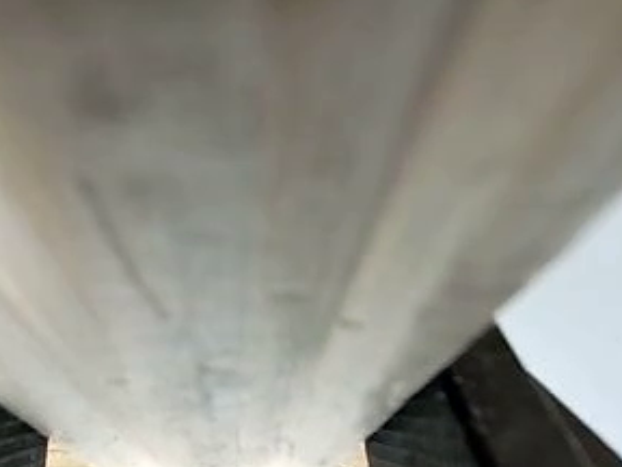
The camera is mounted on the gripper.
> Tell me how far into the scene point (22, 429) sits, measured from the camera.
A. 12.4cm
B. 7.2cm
B. 7.2cm
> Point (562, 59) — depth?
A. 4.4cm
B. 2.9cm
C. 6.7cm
A. 4.4cm
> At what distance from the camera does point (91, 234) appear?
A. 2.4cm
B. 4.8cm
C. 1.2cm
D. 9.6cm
B. 4.8cm
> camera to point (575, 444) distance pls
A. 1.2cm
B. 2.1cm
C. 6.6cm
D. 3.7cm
C. 6.6cm
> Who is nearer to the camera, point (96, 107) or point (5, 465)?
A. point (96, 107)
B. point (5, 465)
A. point (96, 107)
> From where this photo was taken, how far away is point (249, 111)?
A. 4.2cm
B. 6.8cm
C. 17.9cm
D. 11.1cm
A. 4.2cm
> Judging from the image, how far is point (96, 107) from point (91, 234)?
1.2cm
